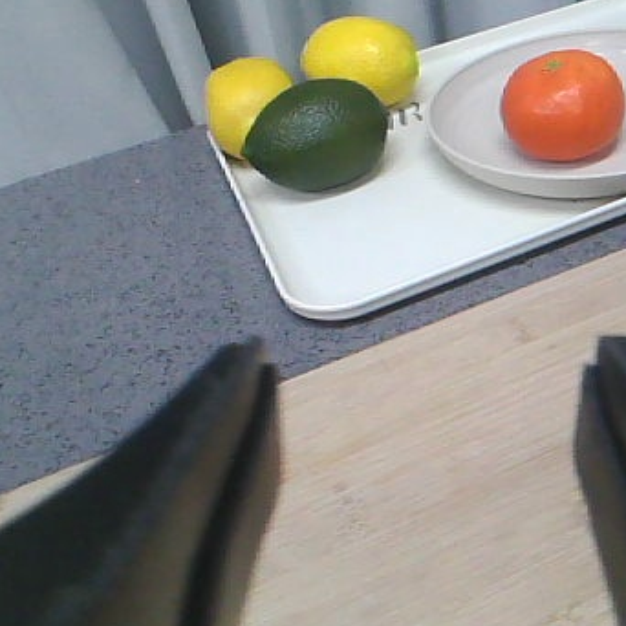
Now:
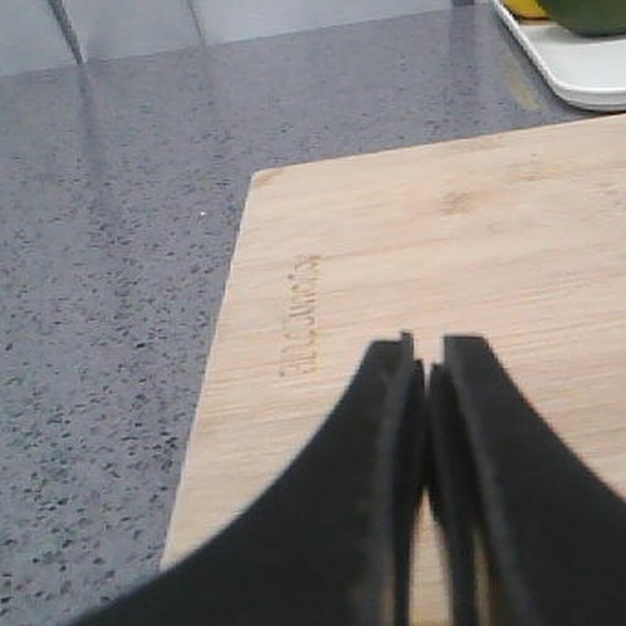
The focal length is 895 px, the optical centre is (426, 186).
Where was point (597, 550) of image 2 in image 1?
on the gripper
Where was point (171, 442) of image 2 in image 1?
out of view
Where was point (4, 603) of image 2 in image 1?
out of view
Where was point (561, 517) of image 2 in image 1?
on the gripper
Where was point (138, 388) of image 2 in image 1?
out of view
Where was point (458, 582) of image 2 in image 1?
out of view
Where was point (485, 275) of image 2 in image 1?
out of view
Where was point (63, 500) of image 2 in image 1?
out of view
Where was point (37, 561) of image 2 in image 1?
out of view
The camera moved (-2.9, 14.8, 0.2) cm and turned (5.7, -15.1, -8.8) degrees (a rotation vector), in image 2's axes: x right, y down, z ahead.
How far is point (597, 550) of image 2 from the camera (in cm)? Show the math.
Same point in image 1: it moves with the camera, so can't triangulate
Estimated depth ≈ 6.9 cm
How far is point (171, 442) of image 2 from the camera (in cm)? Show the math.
Same point in image 1: out of view, so can't triangulate
Estimated depth ≈ 24.8 cm
